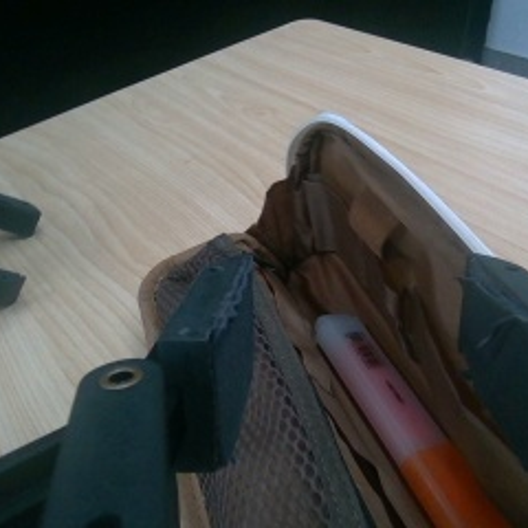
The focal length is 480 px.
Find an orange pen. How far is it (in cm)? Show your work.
Pixel: (403, 423)
Edges: (384, 442), (428, 412)
Apparent size = √((428 − 384)² + (442 − 412)²) = 53 px
Physical size ≈ 2.2 cm
Depth = focal length × physical size ÷ apparent size = 480 × 2.2 ÷ 53 = 19.9 cm
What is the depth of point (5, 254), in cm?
32.6
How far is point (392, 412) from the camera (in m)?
0.197
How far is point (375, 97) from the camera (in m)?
0.440
